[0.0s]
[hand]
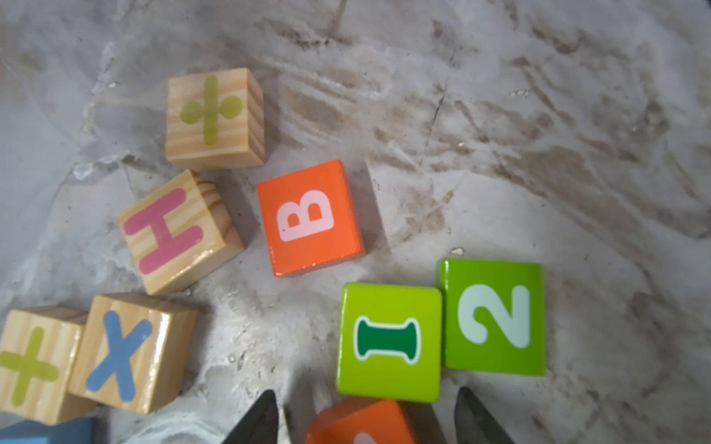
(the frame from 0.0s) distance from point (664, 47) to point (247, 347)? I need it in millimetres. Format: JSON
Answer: {"estimate_mm": 179}
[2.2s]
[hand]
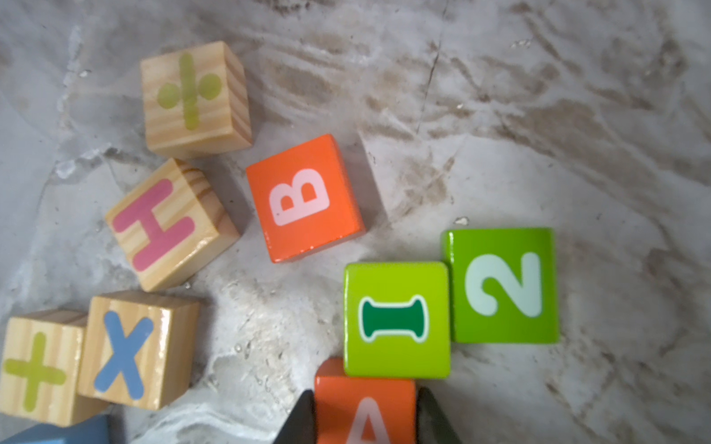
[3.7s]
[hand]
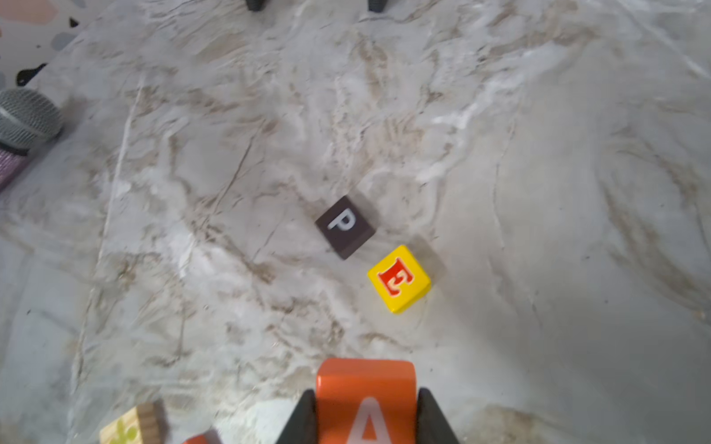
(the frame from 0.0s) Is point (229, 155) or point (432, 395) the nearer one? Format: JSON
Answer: {"estimate": "point (432, 395)"}
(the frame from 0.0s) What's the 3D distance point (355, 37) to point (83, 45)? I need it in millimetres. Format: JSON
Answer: {"estimate_mm": 120}
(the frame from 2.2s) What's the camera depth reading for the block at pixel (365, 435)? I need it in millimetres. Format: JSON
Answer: {"estimate_mm": 82}
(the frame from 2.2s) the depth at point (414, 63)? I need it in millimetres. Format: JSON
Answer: {"estimate_mm": 105}
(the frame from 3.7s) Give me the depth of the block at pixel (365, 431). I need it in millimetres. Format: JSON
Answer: {"estimate_mm": 82}
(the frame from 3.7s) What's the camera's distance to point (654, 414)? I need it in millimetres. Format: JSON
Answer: {"estimate_mm": 141}
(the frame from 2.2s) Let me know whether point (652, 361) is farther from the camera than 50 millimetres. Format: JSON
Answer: {"estimate": true}
